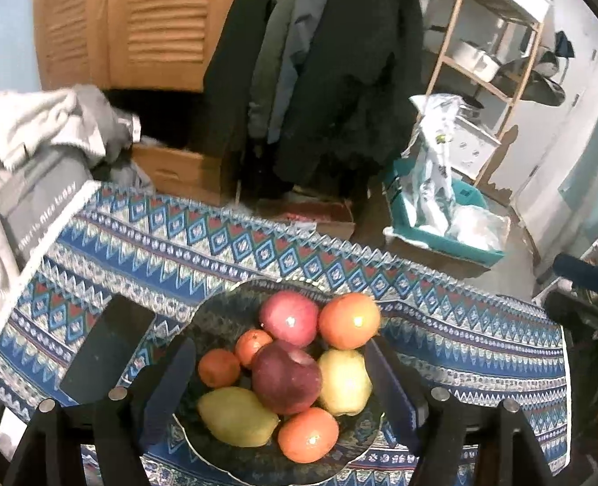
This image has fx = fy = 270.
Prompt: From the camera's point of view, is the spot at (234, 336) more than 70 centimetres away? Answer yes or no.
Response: no

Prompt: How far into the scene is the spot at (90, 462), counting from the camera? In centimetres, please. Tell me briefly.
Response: The distance between the lens and the spot at (90, 462) is 14.9 centimetres.

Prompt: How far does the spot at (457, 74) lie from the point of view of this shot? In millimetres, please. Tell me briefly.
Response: In camera coordinates, the spot at (457, 74) has a depth of 761 millimetres.

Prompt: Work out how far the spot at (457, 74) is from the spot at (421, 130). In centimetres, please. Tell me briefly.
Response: Going straight from the spot at (457, 74) to the spot at (421, 130) covers 61.5 centimetres.

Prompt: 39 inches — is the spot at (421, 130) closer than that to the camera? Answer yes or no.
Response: yes

